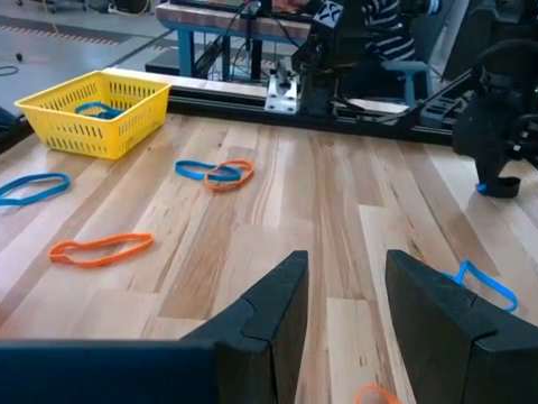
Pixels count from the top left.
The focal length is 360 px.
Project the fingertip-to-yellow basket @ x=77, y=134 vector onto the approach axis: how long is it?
That'd be 30.9 cm.

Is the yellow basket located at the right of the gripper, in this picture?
No.

